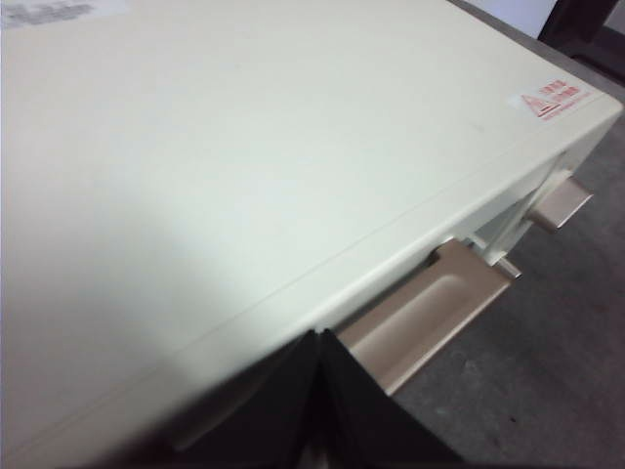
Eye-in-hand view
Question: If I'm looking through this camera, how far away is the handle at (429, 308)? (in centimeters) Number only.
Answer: 14.7

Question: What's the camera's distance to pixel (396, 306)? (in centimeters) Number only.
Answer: 14.6

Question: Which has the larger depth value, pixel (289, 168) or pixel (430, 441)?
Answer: pixel (289, 168)

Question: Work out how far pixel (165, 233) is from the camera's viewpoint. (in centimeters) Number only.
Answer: 13.5

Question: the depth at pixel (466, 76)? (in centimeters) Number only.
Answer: 22.7

